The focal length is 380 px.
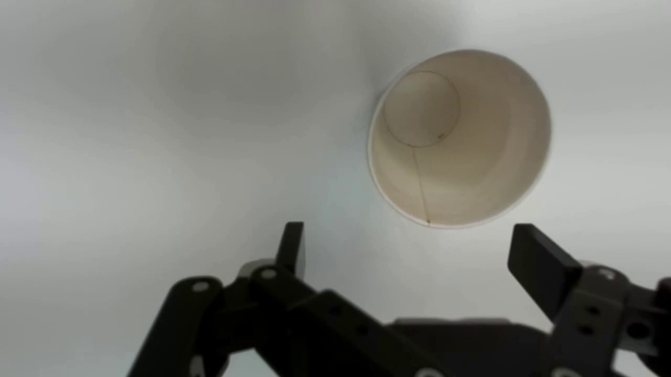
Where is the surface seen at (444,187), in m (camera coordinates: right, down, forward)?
(0.066, -0.002, 0.238)

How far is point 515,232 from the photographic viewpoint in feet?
0.519

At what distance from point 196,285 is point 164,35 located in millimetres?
260

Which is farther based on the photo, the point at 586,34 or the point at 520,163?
the point at 586,34

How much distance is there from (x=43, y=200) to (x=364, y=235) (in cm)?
29.7

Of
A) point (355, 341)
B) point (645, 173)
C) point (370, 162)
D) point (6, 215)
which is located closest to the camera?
point (355, 341)

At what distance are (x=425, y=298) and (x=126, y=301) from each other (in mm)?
300

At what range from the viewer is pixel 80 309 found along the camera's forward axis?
39.7cm

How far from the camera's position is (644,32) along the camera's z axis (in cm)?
27.8

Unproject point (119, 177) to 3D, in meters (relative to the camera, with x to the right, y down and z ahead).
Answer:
(-0.194, -0.011, 0.343)

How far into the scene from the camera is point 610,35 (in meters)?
0.280

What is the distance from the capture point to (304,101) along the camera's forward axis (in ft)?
1.018

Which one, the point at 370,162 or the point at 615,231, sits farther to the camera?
the point at 615,231

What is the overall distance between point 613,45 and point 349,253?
26.3 cm

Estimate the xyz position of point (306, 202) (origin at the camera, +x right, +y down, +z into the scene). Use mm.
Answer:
(-28, 11, 340)

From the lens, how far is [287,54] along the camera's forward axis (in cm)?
29.8

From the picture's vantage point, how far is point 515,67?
165mm

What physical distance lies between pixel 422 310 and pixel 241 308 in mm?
294

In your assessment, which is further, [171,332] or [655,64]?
[655,64]

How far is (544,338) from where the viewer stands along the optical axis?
0.088m

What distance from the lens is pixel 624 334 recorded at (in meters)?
0.114

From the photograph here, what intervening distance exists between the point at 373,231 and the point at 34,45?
317 millimetres

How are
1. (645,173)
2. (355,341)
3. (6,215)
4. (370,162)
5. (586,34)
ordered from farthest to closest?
(6,215) → (645,173) → (586,34) → (370,162) → (355,341)
